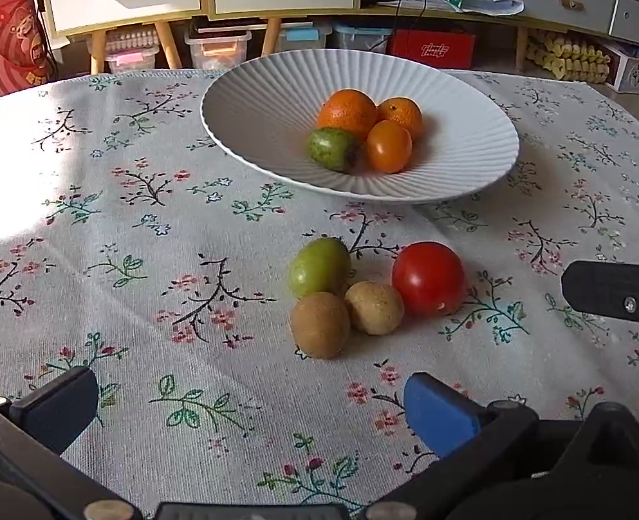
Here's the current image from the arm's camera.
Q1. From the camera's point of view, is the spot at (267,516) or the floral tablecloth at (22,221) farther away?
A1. the floral tablecloth at (22,221)

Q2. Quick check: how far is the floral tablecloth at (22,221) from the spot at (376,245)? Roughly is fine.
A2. approx. 21 cm

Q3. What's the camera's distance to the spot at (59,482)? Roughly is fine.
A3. approx. 6 cm

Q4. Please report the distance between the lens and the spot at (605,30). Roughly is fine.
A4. approx. 136 cm

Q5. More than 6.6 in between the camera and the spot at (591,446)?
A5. no

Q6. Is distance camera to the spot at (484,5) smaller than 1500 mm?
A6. yes

